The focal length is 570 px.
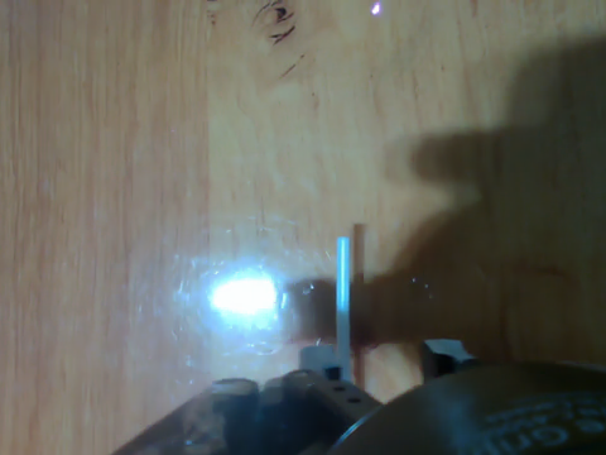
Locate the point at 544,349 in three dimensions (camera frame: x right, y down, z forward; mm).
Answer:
(126, 63, 303)

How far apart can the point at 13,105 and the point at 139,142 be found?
0.248 feet

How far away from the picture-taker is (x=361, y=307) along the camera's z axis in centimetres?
30.8

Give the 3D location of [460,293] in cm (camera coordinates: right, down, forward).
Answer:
(8.3, 3.5, 30.6)

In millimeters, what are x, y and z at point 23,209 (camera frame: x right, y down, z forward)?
(-157, -10, 316)

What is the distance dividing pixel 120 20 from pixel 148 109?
5.2 cm

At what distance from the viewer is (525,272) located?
1.001ft

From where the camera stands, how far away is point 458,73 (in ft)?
1.017

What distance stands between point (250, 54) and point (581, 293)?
21.6 cm

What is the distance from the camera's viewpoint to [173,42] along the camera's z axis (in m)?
0.316

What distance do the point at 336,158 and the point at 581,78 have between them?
0.439 ft

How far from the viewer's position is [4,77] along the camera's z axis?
31.9cm

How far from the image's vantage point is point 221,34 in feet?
1.036

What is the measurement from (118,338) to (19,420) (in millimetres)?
72

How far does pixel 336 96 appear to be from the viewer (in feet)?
1.023

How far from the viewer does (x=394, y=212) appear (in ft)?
1.012

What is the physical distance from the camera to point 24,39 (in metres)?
0.320
